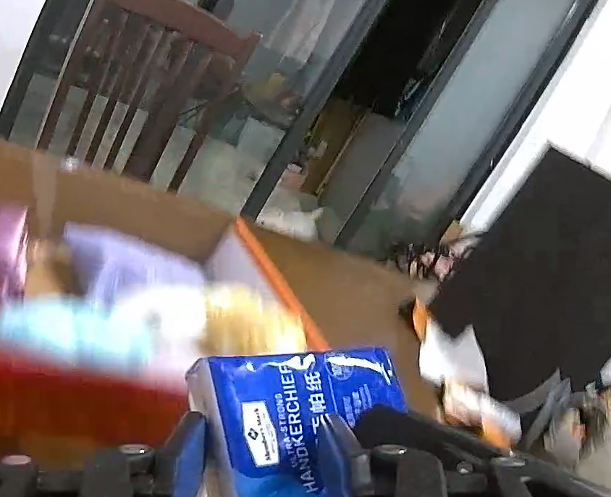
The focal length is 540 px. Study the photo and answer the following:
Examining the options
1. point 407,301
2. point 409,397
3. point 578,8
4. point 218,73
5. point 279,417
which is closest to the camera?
point 279,417

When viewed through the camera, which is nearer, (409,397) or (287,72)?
(409,397)

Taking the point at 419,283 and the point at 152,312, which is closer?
the point at 152,312

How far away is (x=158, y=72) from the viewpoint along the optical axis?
1237 millimetres

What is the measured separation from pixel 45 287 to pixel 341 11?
2086mm

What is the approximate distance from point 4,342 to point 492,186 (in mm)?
2881

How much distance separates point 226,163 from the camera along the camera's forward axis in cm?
235.0

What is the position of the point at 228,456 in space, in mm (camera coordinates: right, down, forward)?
(-21, 58, 142)

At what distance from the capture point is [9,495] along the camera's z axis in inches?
2.93

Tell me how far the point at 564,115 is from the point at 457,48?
2.718 ft

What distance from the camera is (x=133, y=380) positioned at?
0.806ft

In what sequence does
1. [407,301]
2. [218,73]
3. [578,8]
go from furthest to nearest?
[578,8], [218,73], [407,301]

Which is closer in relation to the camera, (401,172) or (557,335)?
(557,335)

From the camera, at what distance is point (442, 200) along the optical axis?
2906 mm

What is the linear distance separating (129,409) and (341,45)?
2.15 m

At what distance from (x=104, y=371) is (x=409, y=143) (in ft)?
8.31

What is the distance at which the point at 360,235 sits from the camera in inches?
111.51

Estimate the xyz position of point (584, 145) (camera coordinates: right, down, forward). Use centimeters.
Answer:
(161.6, -62.1, 279.6)

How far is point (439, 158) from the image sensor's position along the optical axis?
2.73m

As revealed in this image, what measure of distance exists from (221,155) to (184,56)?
43.71 inches

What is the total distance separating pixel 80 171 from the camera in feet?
1.36

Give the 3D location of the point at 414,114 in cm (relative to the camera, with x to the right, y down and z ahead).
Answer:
(53.1, -65.1, 253.5)

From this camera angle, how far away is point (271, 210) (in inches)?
109.96
